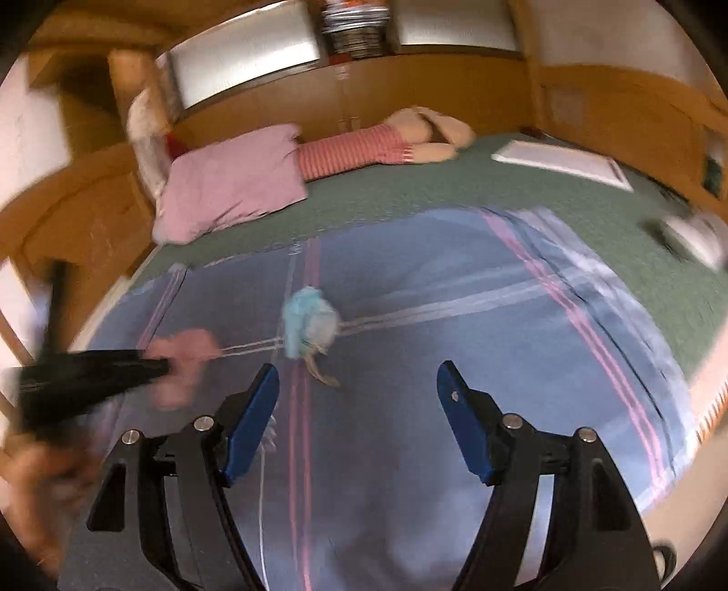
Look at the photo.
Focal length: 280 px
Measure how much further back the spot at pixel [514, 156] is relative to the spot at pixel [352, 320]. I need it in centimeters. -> 44.4
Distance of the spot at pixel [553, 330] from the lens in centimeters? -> 26.3
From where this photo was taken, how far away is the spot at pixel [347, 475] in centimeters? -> 20.2
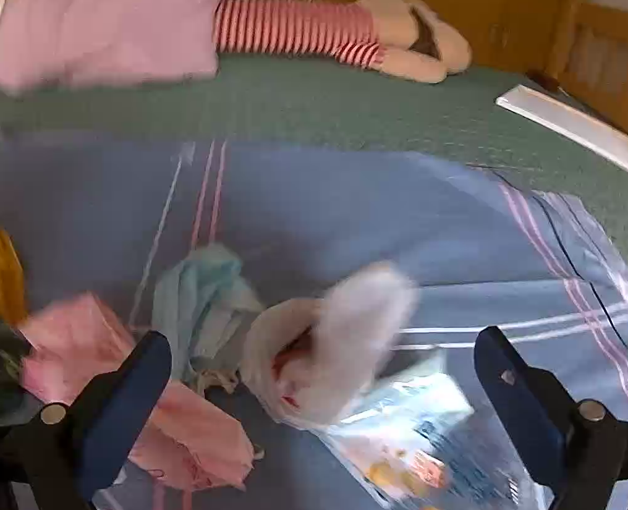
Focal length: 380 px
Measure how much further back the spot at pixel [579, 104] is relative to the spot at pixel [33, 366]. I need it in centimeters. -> 94.8
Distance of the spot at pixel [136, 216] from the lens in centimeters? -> 30.5
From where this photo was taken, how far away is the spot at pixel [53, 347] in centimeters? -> 15.7
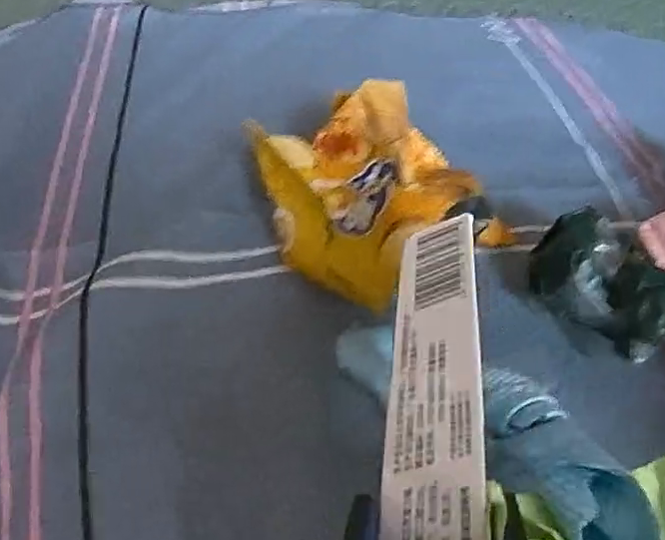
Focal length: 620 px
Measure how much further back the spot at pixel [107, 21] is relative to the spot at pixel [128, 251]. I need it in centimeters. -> 14.8
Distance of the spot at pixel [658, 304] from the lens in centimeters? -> 21.6
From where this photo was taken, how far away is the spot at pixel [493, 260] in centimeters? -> 29.3
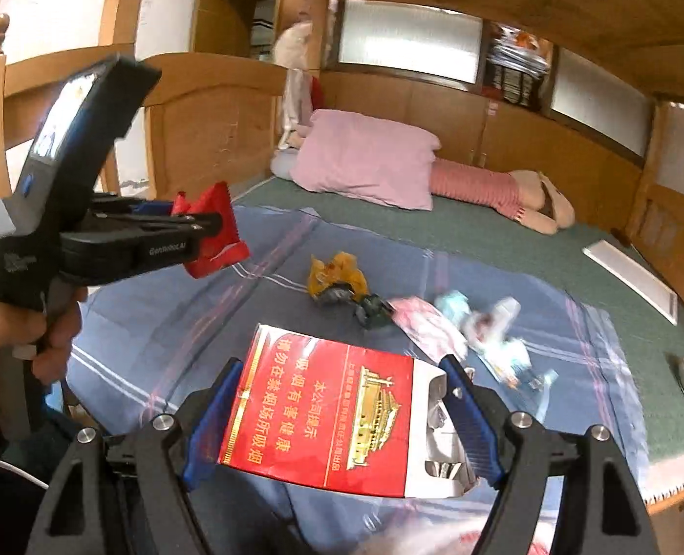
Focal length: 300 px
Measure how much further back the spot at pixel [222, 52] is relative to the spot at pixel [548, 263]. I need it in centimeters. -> 116.3
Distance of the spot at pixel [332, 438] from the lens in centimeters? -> 9.2
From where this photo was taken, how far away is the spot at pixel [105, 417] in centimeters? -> 27.8
